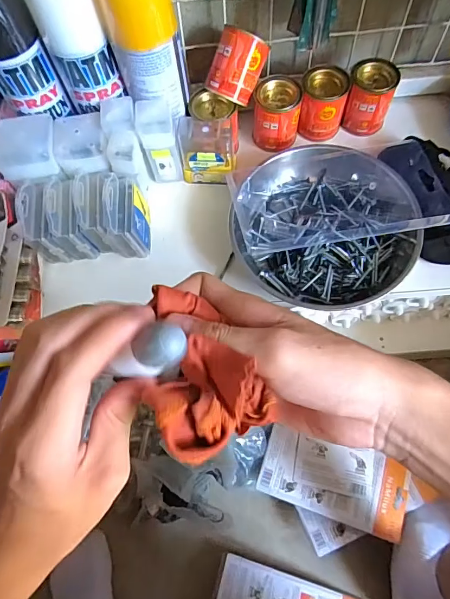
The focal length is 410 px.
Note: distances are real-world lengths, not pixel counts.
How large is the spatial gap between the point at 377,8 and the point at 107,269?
0.449 m

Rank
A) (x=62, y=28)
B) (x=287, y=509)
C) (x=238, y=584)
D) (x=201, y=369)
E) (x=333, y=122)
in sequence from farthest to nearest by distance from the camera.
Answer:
1. (x=287, y=509)
2. (x=238, y=584)
3. (x=333, y=122)
4. (x=62, y=28)
5. (x=201, y=369)

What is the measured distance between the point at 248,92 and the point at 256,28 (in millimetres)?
94

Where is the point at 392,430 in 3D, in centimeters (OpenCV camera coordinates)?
(8.8, 6.9, 21.5)

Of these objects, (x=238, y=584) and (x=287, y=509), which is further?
(x=287, y=509)

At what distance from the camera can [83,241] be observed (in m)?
0.443

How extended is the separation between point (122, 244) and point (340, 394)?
1.042 feet

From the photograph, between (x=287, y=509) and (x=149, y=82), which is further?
(x=287, y=509)

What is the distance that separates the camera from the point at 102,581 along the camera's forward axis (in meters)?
0.601

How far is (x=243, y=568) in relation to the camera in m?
0.607

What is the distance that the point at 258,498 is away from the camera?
67.3 centimetres

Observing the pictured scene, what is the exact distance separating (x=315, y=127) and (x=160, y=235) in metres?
0.232

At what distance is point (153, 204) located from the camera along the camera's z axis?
0.493 metres

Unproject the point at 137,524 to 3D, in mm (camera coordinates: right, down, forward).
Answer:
(-144, 370, 673)

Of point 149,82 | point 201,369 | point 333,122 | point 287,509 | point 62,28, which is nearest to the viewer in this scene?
point 201,369

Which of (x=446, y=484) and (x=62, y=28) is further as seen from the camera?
(x=62, y=28)

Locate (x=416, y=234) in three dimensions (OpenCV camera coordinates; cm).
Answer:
(19.8, -6.7, 42.2)

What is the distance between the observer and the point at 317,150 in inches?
18.59

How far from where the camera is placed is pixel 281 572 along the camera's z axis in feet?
2.032

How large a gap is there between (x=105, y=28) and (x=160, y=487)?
53.9 cm

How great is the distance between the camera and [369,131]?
0.508 m

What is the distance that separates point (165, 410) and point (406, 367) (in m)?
0.124

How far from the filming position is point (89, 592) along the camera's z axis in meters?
0.579
